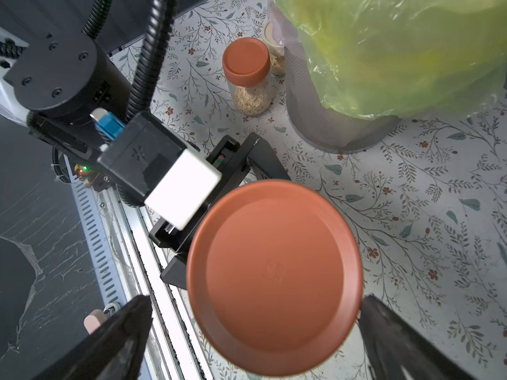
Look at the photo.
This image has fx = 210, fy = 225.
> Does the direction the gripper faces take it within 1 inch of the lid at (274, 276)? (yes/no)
Yes
